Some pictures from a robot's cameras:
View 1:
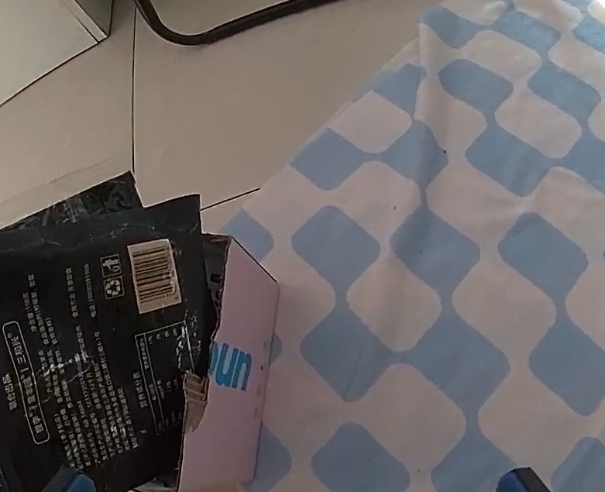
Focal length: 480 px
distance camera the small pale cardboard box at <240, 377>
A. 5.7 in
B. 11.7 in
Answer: B. 11.7 in
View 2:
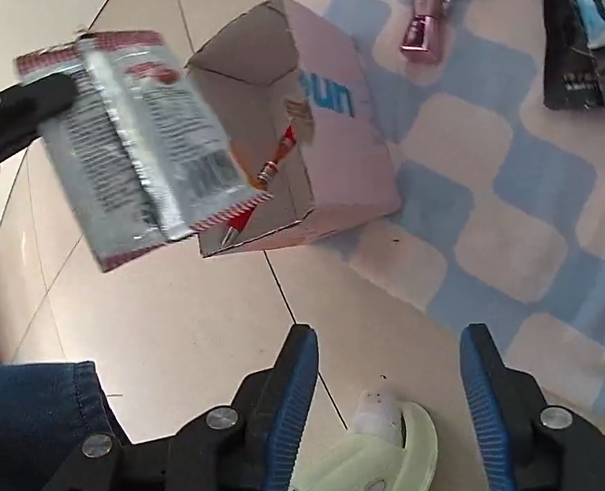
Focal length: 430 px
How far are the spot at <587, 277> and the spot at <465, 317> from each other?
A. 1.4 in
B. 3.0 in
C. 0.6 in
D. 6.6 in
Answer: B. 3.0 in
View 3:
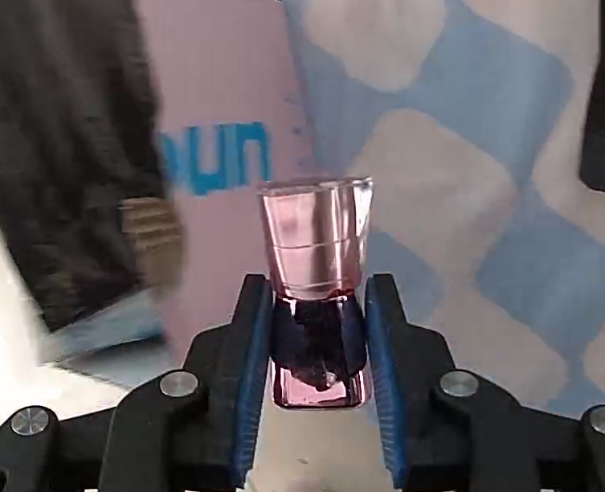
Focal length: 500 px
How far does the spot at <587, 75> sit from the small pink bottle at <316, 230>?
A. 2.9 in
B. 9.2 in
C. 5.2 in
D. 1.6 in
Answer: C. 5.2 in
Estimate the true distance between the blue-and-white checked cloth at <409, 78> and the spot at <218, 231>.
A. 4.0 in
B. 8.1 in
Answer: A. 4.0 in
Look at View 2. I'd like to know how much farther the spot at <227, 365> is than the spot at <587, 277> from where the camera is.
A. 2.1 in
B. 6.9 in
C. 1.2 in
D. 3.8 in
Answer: B. 6.9 in
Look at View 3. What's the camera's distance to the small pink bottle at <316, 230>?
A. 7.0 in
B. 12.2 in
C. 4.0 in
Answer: C. 4.0 in
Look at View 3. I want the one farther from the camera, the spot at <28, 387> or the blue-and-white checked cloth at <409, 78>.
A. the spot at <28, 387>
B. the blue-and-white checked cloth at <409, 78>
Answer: A. the spot at <28, 387>
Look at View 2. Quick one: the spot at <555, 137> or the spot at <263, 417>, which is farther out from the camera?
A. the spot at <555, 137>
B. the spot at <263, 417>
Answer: A. the spot at <555, 137>
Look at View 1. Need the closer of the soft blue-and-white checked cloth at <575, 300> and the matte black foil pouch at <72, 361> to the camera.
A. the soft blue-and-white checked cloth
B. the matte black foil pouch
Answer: B. the matte black foil pouch
